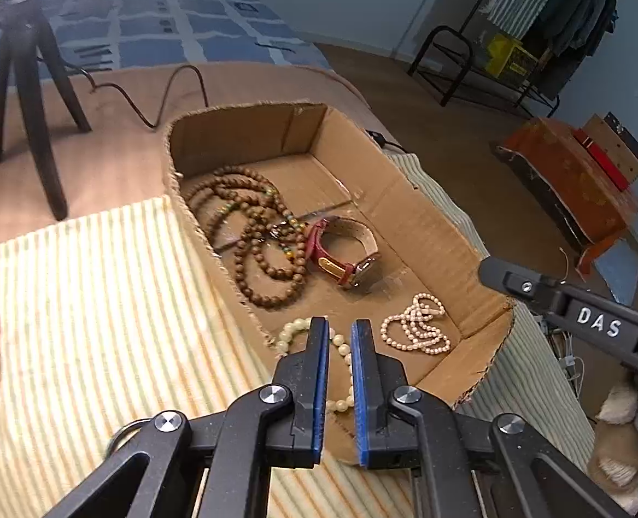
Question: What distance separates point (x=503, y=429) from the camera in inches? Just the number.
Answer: 2.5

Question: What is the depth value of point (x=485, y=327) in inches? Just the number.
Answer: 9.9

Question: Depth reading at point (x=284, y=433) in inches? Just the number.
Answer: 2.8

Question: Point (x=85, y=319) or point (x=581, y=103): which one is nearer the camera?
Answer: point (x=85, y=319)

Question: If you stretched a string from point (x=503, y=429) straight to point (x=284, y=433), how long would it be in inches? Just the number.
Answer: 2.1

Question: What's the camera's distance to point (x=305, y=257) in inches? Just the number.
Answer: 9.8

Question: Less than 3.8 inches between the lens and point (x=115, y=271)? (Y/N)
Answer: N

